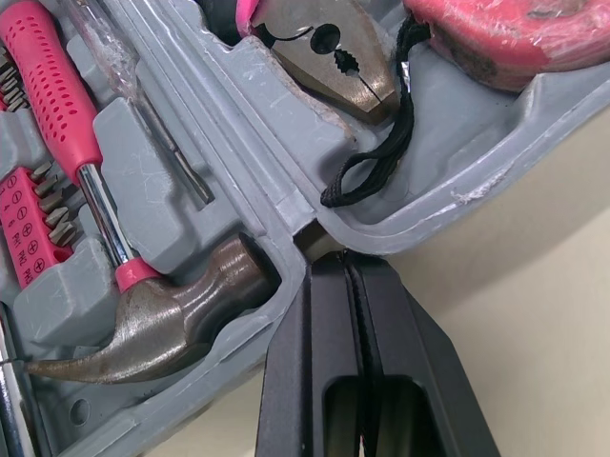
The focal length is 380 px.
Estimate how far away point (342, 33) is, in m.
0.11
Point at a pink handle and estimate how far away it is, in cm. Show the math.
Position in the image: (64, 109)
Edges: (30, 100), (79, 79)
Apparent size = √((79 − 30)² + (100 − 79)²) = 53 px
Physical size ≈ 2.1 cm
Distance from the camera = focal length × physical size ÷ apparent size = 380 × 2.1 ÷ 53 = 15.1 cm
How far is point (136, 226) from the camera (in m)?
0.12
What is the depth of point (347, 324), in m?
0.07
